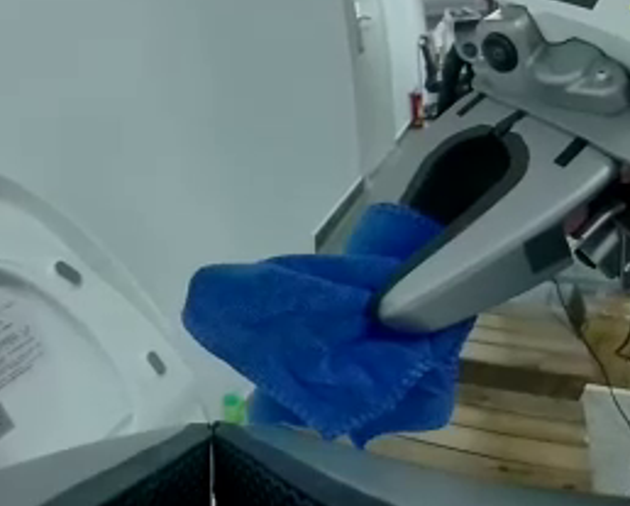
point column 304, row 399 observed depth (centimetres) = 14.8
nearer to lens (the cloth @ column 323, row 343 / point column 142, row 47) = cloth @ column 323, row 343
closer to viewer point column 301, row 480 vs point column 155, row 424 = point column 301, row 480
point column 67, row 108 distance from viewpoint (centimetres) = 49.8
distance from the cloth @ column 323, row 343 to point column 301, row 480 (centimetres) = 7.4
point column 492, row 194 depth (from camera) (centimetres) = 14.2
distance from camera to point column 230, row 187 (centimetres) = 97.8
